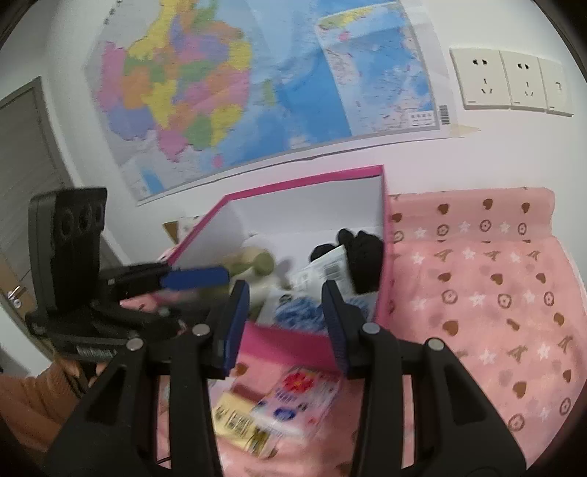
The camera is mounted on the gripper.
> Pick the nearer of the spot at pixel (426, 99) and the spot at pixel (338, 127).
spot at pixel (426, 99)
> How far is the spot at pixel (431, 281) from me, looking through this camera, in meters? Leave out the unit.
0.230
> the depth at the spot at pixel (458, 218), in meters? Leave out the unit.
0.269
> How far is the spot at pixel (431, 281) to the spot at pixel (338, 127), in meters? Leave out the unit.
0.250
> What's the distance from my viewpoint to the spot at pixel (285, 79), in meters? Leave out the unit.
0.284
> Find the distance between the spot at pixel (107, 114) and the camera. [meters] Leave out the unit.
0.503
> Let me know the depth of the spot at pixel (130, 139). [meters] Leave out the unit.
0.522
